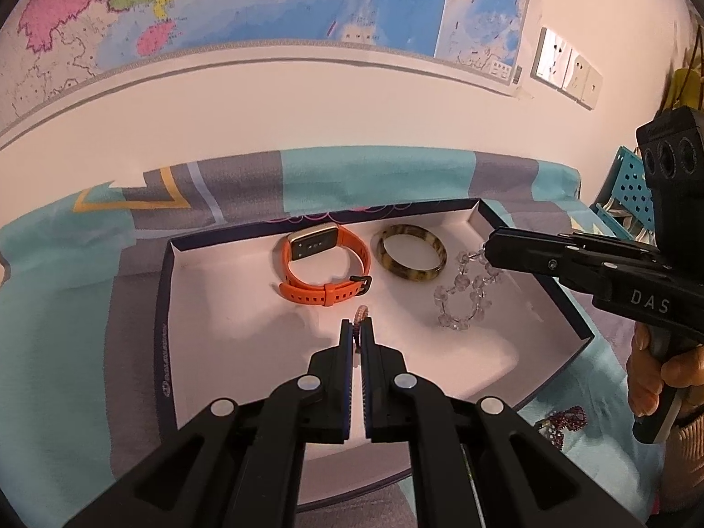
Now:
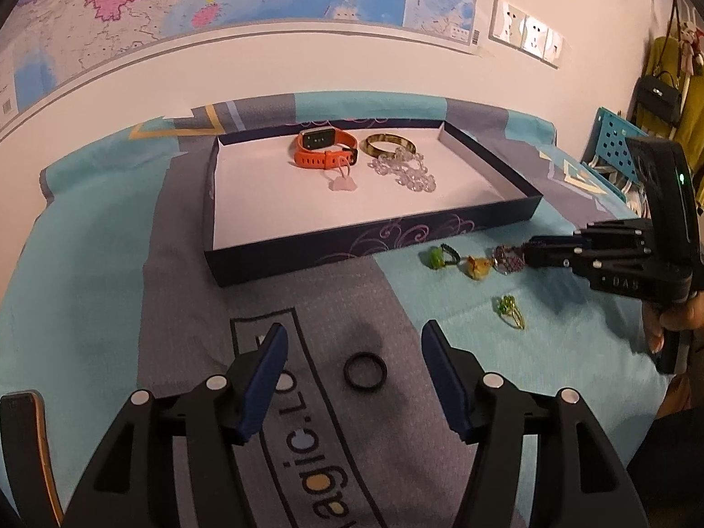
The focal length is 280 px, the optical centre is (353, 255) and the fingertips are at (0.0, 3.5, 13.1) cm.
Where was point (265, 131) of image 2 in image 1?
[238, 230]
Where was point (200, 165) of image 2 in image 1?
[154, 275]
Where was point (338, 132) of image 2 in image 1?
[342, 231]
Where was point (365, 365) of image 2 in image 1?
out of view
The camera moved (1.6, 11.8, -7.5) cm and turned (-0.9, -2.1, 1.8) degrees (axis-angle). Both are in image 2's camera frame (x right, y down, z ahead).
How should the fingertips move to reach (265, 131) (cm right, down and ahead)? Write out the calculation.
Match in image 1: (238, 230)
Lens distortion: too large to triangulate
Estimated depth ≈ 27.7 cm
Right of the camera ≈ -9.8 cm
Down from the camera ≈ -13.8 cm
From the fingertips = (right, down, depth) - fingertips = (-9.8, -13.8, 27.7) - (0.0, 3.5, 13.1) = (-9.8, -17.3, 14.6) cm
Would closing now pinch that exact spot? no
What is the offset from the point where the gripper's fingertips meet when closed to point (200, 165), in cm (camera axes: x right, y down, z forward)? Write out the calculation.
Match in image 1: (154, 275)
Lens distortion: too large to triangulate
Estimated depth ≈ 26.4 cm
Right of the camera ≈ -16.8 cm
Down from the camera ≈ -10.0 cm
From the fingertips = (right, down, depth) - fingertips = (-16.8, -10.0, 26.4) - (0.0, 3.5, 13.1) = (-16.8, -13.5, 13.3) cm
Would closing now pinch that exact spot? no
